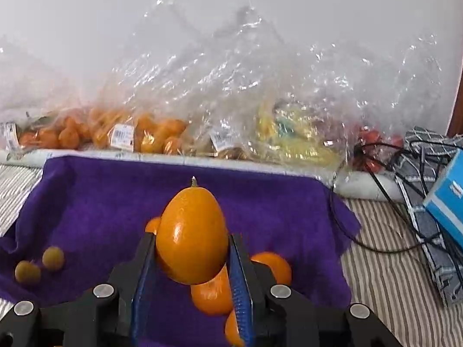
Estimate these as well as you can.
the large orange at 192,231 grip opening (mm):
34
